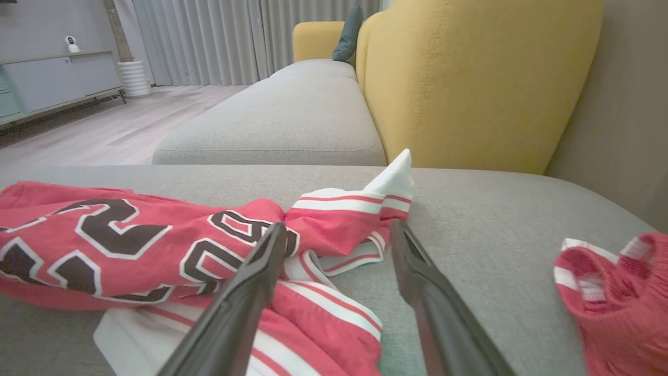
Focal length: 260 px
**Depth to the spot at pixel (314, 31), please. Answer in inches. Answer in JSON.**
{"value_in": 91.6}

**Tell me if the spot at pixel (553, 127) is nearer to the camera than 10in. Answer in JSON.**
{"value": false}

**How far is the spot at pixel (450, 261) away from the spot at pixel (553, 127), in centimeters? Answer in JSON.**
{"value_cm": 43.4}

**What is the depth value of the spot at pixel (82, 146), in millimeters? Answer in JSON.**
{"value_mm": 1562}

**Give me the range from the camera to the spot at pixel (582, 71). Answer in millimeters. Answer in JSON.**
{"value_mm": 409}

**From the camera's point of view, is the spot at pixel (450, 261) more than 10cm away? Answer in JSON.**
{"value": true}

